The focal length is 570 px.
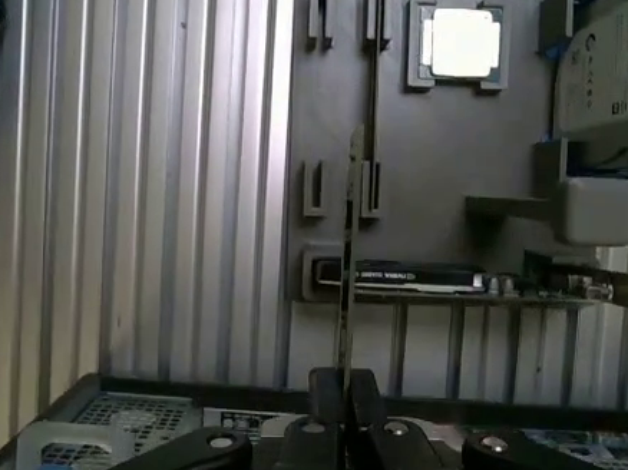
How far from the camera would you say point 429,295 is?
0.30 meters

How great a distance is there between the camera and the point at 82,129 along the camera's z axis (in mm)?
368

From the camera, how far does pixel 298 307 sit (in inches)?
15.04

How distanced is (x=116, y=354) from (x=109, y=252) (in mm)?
69

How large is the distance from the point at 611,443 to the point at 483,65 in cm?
25.1

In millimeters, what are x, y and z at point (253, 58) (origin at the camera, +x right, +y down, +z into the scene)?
(-41, -117, 370)

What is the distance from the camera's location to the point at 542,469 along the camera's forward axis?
0.10m

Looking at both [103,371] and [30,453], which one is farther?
[103,371]

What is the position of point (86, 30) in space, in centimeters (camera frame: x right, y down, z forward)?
(-15.1, -13.6, 36.5)

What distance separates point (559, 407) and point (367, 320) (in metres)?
0.14

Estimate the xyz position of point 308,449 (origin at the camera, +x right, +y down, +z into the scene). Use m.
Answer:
(-0.001, 0.038, 0.102)

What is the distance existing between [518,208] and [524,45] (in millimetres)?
141

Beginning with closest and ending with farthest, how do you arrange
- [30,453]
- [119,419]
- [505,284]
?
1. [30,453]
2. [505,284]
3. [119,419]

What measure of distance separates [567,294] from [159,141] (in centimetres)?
26.3

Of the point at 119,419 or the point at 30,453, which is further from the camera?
the point at 119,419

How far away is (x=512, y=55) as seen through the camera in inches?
14.60

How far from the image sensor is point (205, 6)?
1.204 ft

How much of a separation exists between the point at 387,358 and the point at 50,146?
0.27 meters

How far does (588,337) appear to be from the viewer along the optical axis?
15.63 inches

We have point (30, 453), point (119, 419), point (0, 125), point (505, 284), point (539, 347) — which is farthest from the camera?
point (539, 347)

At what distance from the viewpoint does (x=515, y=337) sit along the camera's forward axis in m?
0.39

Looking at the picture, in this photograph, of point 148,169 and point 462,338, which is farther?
point 462,338

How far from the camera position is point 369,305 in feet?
1.26
